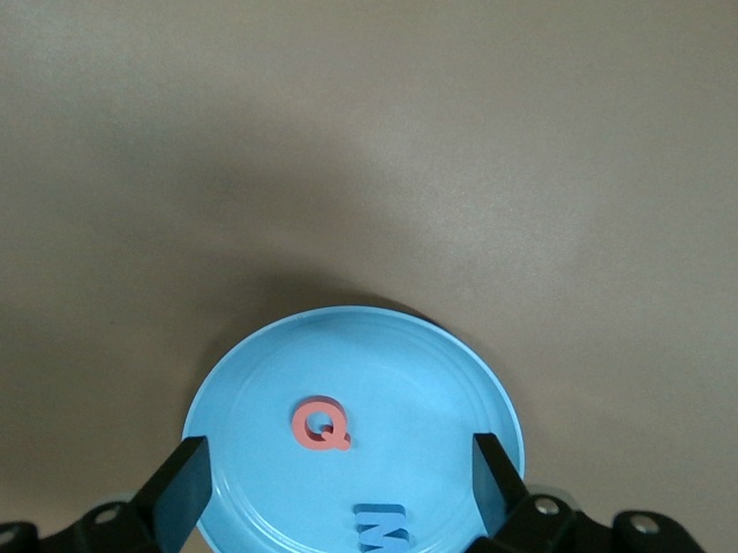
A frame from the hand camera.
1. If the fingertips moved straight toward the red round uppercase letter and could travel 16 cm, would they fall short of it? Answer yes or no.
no
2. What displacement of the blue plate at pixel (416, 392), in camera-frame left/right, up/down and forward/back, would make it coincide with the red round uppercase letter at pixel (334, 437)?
left 4.9 cm, down 2.7 cm, back 0.1 cm
